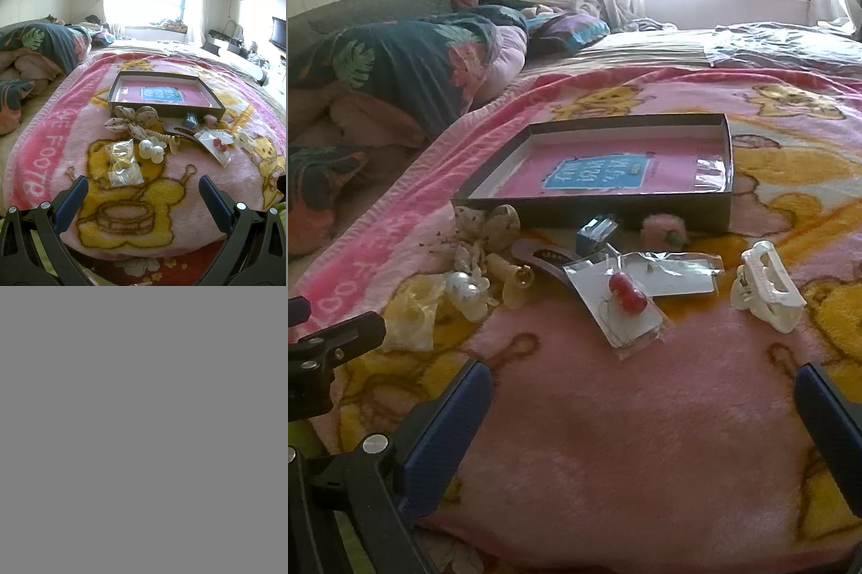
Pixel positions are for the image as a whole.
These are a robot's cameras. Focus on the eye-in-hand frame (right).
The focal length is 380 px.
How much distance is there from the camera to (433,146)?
634mm

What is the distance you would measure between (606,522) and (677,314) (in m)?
0.150

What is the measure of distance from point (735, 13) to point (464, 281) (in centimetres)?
298.1

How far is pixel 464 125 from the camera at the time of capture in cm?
67.9

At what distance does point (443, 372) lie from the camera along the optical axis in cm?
27.1

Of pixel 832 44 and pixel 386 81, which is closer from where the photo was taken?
pixel 386 81

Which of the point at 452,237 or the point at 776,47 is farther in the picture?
the point at 776,47

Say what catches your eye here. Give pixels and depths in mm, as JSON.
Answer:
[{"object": "box", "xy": [595, 208], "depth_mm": 347}]

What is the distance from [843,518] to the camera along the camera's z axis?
14.1 cm

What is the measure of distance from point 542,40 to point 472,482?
1480mm

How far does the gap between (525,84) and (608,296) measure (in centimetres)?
75.9

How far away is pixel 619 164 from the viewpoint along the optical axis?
17.70 inches

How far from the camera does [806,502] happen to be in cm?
15.6

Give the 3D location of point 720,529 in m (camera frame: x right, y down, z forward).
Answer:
(0.073, 0.136, 0.164)

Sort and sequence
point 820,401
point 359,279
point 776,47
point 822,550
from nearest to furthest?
point 820,401 < point 822,550 < point 359,279 < point 776,47

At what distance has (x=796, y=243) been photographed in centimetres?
29.4

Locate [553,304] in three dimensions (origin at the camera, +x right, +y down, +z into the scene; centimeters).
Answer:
(-1.7, 1.4, 29.2)

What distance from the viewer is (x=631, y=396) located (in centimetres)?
22.5
